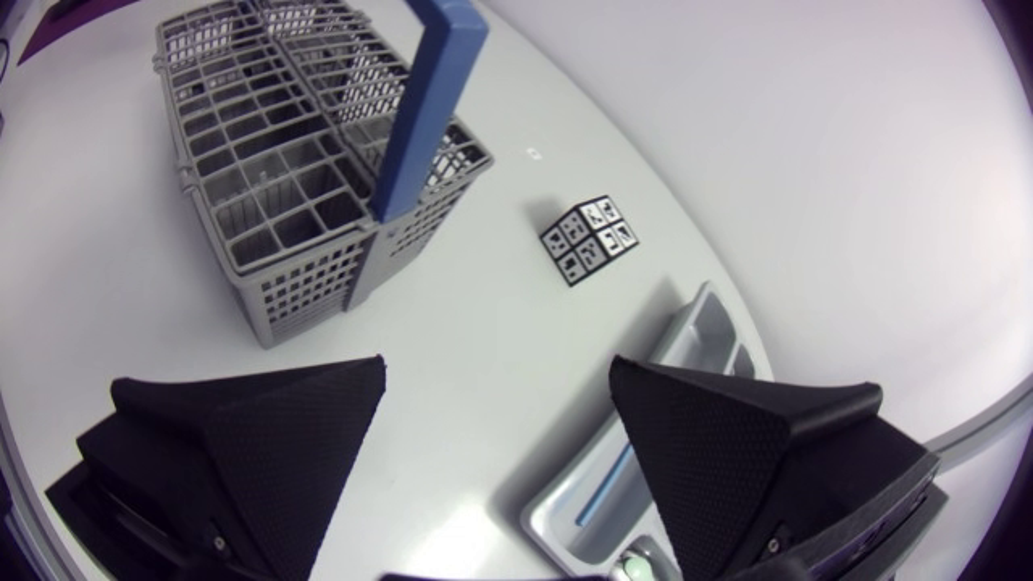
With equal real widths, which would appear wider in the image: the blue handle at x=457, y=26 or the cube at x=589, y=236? the blue handle
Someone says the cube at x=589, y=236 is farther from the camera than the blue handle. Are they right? yes
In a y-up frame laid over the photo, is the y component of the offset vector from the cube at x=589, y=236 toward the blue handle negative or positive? positive
